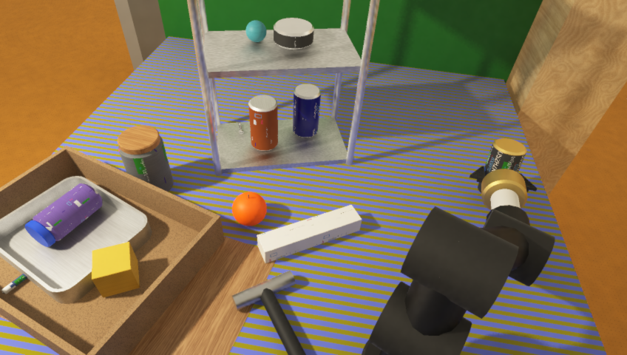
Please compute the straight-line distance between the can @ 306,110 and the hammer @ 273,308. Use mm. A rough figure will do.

About 479 millimetres

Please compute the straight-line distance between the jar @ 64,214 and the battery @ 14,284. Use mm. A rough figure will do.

About 136 millimetres

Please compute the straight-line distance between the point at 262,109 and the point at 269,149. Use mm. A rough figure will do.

About 116 millimetres

